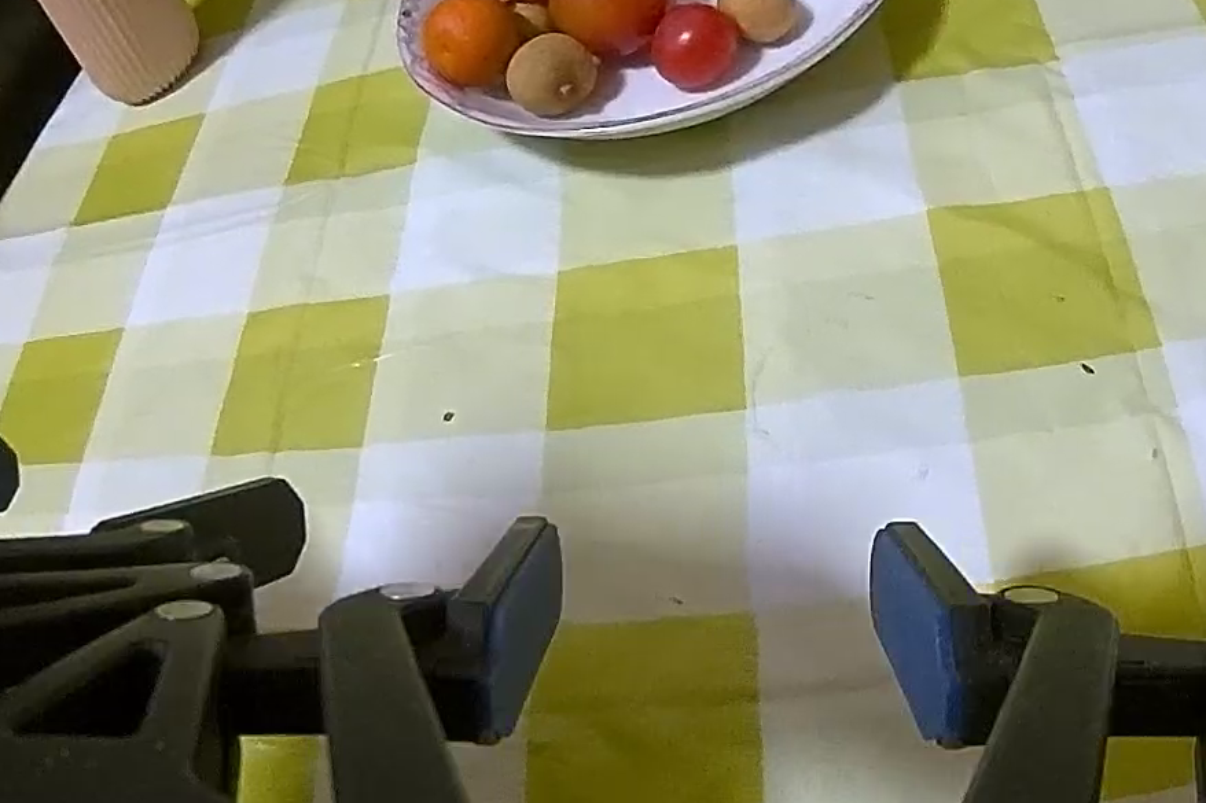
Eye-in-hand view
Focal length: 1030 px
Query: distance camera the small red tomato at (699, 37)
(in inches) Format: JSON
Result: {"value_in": 12.7}
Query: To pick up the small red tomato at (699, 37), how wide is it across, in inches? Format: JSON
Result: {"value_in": 1.1}
